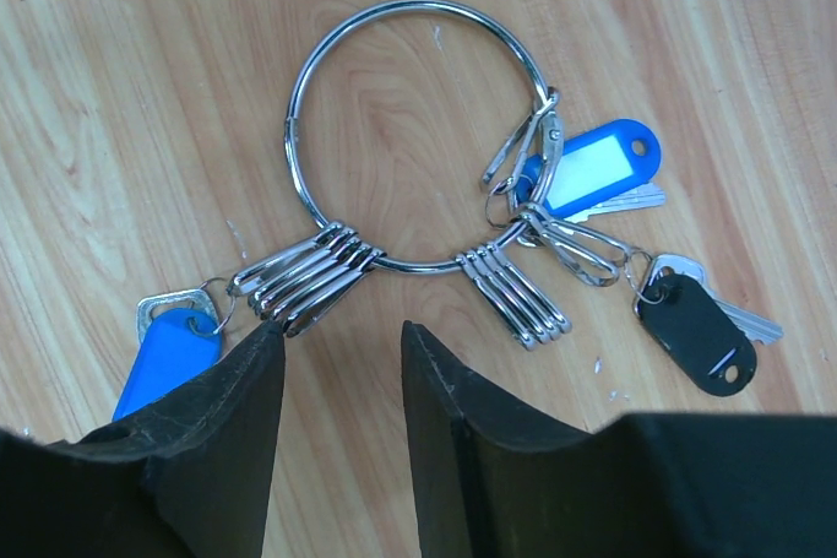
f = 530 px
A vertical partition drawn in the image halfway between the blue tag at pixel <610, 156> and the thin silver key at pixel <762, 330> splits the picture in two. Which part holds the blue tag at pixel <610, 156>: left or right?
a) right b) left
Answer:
b) left
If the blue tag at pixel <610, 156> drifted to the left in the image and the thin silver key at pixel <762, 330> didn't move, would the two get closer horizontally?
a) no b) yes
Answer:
a) no
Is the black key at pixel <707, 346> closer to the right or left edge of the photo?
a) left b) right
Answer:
b) right
